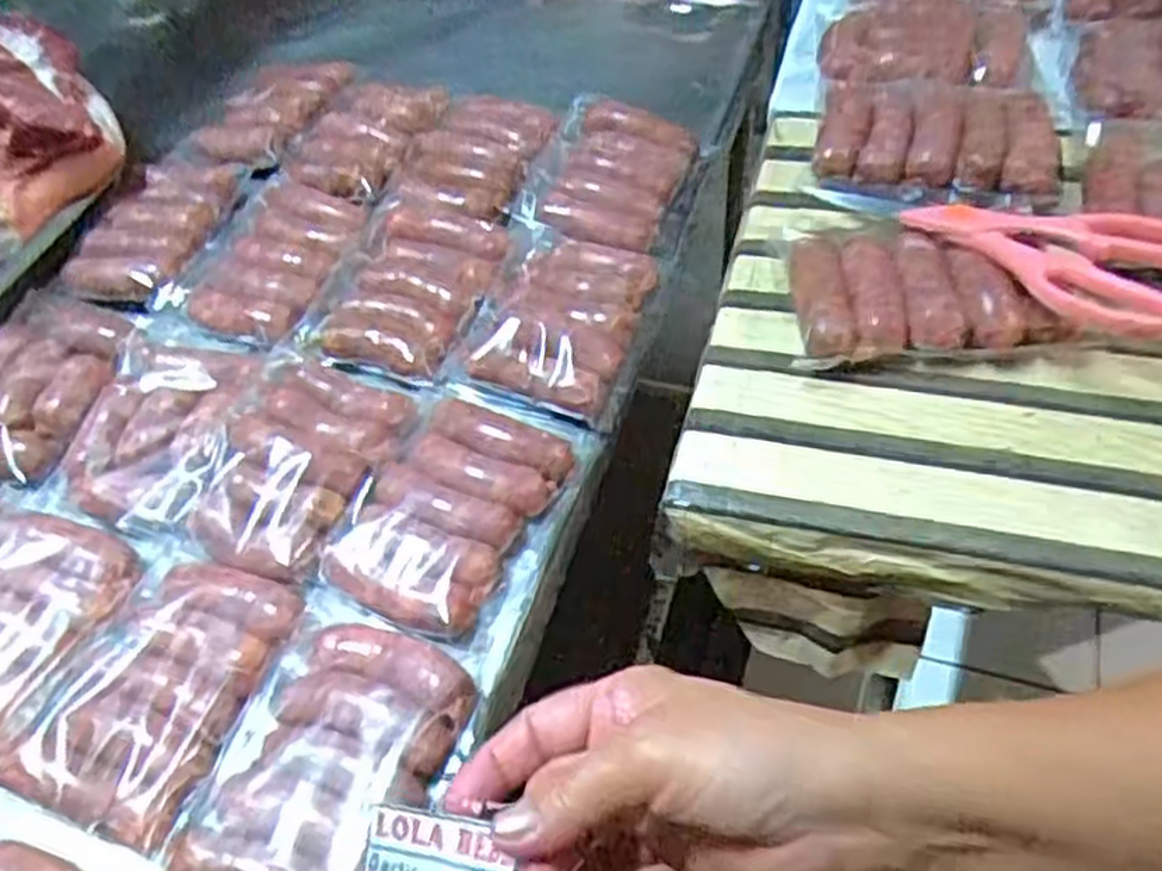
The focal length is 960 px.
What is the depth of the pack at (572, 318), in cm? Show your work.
Endpoints: (594, 243), (532, 400)
Real size ≈ 10.5 cm
Apparent size = √((594 − 532)² + (400 − 243)²) = 169 px
Depth = focal length × real size / apparent size = 960 × 10.5 / 169 = 59.6 cm
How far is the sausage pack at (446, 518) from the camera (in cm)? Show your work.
Endpoints: (510, 416), (381, 615)
Real size ≈ 12.5 cm
Apparent size = √((510 − 381)² + (615 − 416)²) = 237 px
Depth = focal length × real size / apparent size = 960 × 12.5 / 237 = 50.6 cm
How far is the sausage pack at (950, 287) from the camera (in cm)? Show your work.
Endpoints: (805, 355), (1076, 334)
Real size ≈ 14.2 cm
Apparent size = √((1076 − 805)² + (355 − 334)²) = 272 px
Depth = focal length × real size / apparent size = 960 × 14.2 / 272 = 50.1 cm
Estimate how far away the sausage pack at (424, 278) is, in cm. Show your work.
Endpoints: (458, 210), (368, 365)
Real size ≈ 11.6 cm
Apparent size = √((458 − 368)² + (365 − 210)²) = 179 px
Depth = focal length × real size / apparent size = 960 × 11.6 / 179 = 62.2 cm
